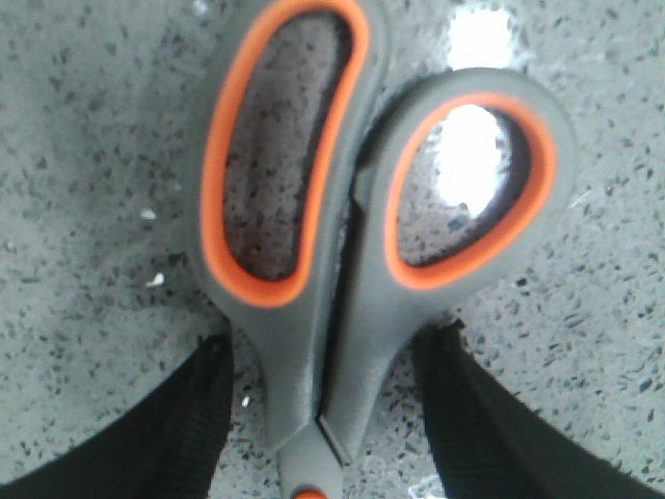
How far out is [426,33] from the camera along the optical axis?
112mm

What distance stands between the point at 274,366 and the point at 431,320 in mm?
40

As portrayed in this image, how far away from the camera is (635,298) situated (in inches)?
4.86

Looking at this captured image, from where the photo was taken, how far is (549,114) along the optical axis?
0.105m

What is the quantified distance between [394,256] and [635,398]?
0.241ft

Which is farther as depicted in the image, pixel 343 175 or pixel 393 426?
pixel 393 426

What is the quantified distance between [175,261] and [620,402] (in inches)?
4.57

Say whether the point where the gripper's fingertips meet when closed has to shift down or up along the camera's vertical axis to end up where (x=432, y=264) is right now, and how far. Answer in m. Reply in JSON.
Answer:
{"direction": "up", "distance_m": 0.024}

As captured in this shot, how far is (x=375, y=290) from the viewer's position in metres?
0.115

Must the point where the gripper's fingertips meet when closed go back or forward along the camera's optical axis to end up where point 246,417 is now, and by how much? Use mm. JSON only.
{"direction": "forward", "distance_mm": 18}

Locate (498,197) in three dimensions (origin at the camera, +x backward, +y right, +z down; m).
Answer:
(-0.120, 0.038, -0.007)

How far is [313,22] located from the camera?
0.112 metres

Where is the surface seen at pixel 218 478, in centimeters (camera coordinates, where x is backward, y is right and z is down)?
(-13.8, -3.1, 6.7)

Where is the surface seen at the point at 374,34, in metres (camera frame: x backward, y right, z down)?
(-0.102, 0.008, -0.038)

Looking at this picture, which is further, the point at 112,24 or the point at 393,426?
the point at 393,426

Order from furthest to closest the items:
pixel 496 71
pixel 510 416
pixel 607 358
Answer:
pixel 607 358 > pixel 496 71 > pixel 510 416

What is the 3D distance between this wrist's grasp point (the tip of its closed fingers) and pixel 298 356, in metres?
0.009

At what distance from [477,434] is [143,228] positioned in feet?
0.280

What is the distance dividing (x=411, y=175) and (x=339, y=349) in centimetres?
4.4

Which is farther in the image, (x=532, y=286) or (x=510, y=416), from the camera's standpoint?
(x=532, y=286)

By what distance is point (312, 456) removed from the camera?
0.128 m

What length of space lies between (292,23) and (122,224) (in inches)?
2.40

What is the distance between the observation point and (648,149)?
0.116 meters

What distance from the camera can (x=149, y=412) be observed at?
81mm

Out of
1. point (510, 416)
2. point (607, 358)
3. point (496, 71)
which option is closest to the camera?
point (510, 416)

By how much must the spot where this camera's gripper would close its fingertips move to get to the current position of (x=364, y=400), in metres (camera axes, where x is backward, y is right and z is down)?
(-0.008, 0.008, 0.008)

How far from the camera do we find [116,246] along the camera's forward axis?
12.4 cm
